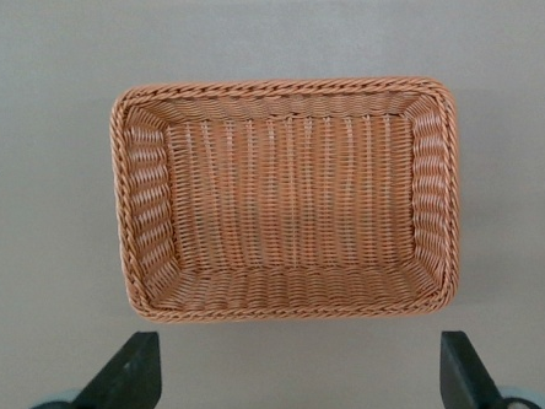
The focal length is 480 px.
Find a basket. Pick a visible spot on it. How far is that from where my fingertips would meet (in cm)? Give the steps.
Where the fingertips would meet: pixel (301, 342), depth ≈ 16.4 cm
Basket: pixel (280, 199), depth ≈ 53.4 cm
Forward = object depth - fingertip depth = 53.4 - 16.4 = 37.0 cm
Right of the fingertips ≈ -4.7 cm
Down from the fingertips ≈ -2.1 cm
Straight-line distance = √(forward² + right² + down²) = √(37.0² + (-4.7)² + (-2.1)²) = 37.4 cm
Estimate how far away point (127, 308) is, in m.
0.55
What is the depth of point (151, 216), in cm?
50.6
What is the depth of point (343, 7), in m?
0.52
